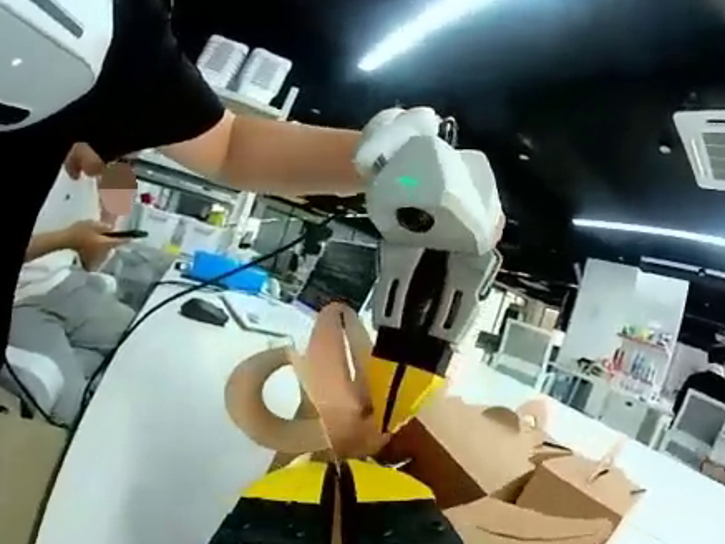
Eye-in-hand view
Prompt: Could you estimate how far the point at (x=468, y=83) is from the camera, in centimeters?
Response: 252.3 cm

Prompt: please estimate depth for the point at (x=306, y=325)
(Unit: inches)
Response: 34.3 in

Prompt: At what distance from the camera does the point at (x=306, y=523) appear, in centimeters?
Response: 6.5 cm

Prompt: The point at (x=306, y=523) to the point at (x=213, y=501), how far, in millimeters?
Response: 181 mm

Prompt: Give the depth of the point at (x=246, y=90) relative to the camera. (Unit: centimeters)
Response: 211.0 cm

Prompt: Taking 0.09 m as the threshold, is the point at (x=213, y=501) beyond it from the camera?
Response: yep

